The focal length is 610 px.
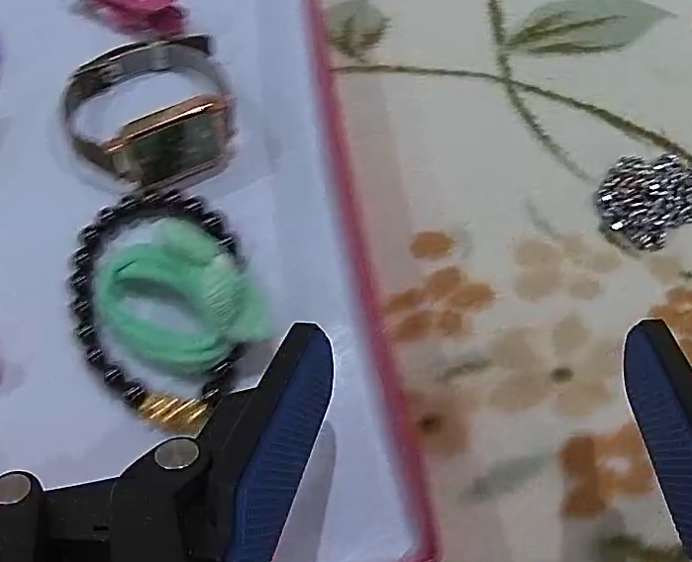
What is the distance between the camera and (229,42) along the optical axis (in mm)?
215

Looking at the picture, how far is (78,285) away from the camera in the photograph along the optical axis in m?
0.173

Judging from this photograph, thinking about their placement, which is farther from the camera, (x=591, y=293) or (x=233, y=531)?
(x=591, y=293)

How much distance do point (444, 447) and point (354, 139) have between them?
4.05 inches

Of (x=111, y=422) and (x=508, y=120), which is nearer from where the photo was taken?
(x=111, y=422)

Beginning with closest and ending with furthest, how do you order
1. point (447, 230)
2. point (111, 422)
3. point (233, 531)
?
point (233, 531)
point (111, 422)
point (447, 230)

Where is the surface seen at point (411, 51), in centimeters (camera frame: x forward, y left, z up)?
(21.6, -2.3, 8.5)

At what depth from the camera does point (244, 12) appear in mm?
222

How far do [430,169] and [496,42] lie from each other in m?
0.069

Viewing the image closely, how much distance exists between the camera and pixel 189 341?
6.36 inches

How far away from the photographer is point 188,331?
0.169 meters

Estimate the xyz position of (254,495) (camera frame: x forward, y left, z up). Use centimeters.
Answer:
(8.4, 1.4, -3.1)

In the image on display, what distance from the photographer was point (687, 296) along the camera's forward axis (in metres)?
0.166

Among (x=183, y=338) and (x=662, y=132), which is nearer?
(x=183, y=338)

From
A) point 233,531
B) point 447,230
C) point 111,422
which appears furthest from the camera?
point 447,230

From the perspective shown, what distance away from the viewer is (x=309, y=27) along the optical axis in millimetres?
208

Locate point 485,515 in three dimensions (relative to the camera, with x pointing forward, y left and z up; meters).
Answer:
(0.148, -0.033, -0.062)

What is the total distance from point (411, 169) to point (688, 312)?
0.099m

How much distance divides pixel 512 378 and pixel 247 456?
9.6cm

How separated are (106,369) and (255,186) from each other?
2.91 inches

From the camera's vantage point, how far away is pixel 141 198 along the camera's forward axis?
0.184 meters

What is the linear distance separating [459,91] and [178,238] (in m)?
0.112

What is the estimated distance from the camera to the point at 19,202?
18.6 centimetres
